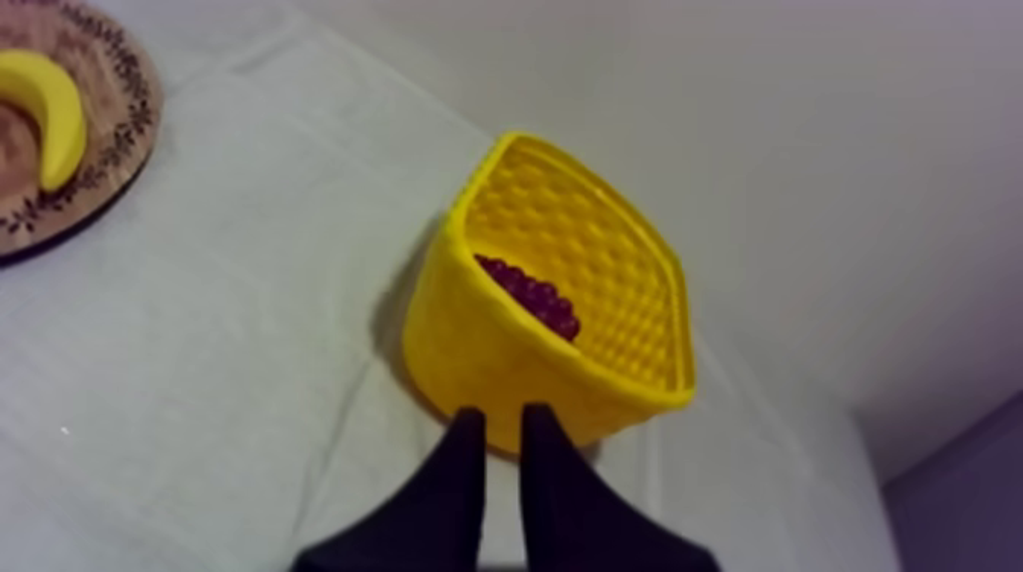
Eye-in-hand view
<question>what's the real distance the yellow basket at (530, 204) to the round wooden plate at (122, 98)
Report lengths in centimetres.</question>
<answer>33.0 centimeters</answer>
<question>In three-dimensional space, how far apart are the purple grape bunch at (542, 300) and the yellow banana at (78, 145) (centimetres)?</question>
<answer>32.3 centimeters</answer>
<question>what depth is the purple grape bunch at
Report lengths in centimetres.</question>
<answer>41.3 centimeters</answer>
